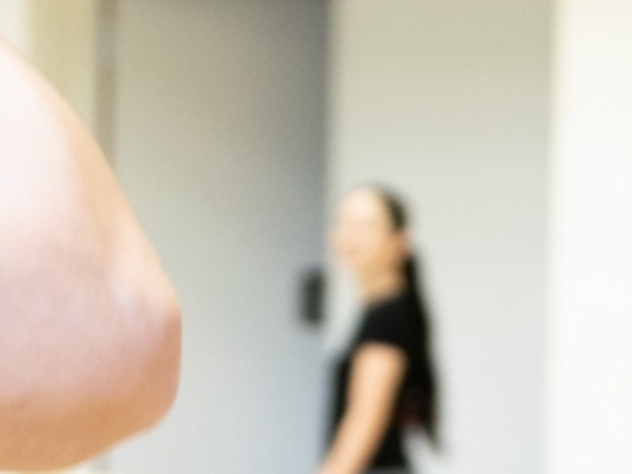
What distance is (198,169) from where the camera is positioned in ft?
30.0

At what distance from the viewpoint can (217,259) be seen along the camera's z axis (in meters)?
9.20

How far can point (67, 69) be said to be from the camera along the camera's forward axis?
8.92 m

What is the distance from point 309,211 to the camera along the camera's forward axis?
369 inches

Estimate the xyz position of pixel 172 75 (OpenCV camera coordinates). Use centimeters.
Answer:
(-50, -57, 909)

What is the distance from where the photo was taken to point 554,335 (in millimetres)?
7990

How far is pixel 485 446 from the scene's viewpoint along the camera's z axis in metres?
8.80

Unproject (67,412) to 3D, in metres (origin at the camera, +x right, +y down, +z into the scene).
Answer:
(-0.08, 0.06, 0.87)

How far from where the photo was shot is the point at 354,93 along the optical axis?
8842mm

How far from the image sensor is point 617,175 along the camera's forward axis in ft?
25.8

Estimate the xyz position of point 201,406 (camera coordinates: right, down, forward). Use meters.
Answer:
(-0.40, 0.61, 9.19)

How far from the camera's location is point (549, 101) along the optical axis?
862cm
